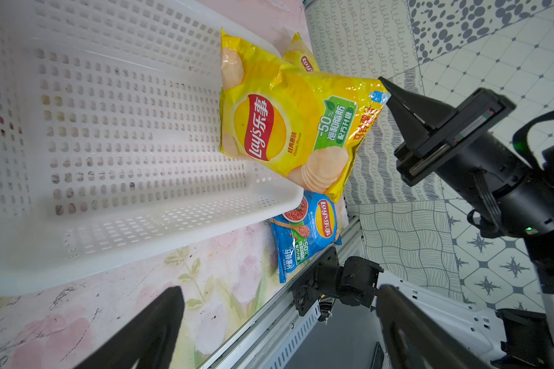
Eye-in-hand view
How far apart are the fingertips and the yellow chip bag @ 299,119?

about 16.0 centimeters

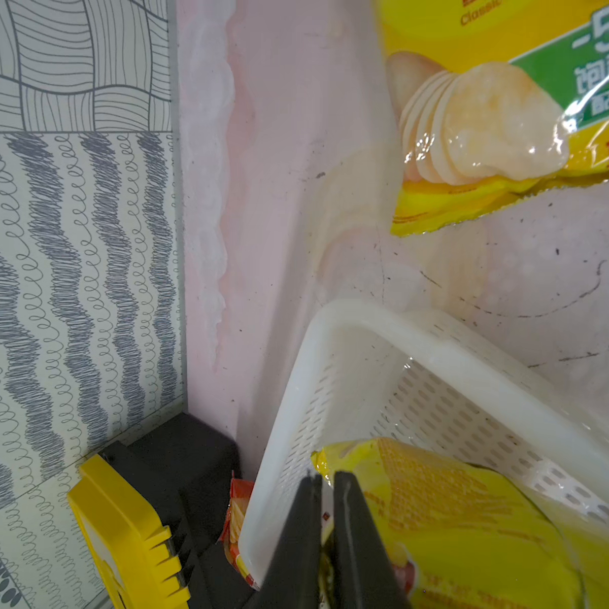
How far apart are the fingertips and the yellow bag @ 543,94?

about 15.4 centimeters

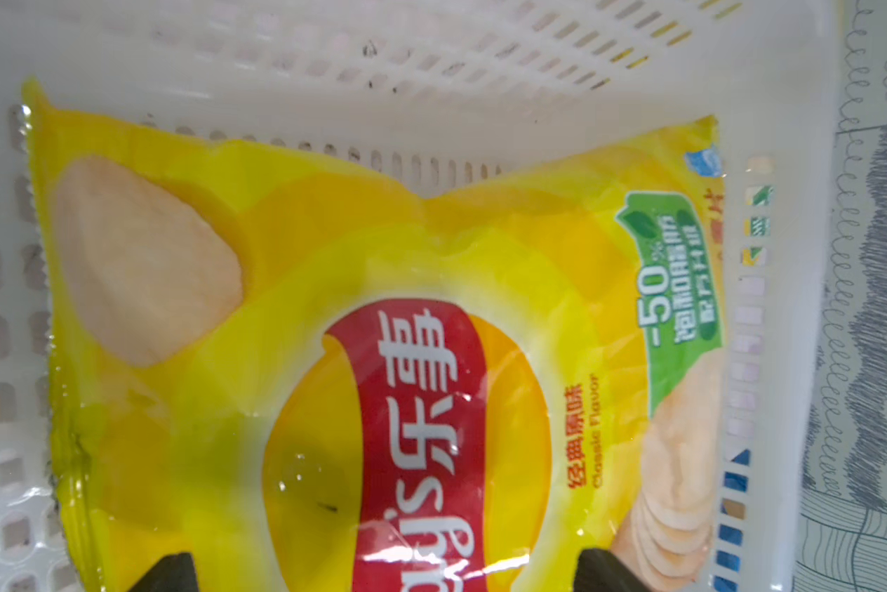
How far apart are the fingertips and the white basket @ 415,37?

about 13.0 centimeters

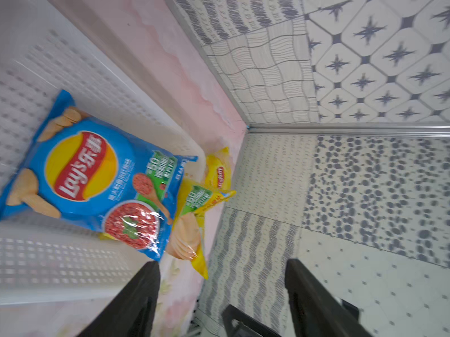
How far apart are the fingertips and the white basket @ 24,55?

about 32.6 centimeters

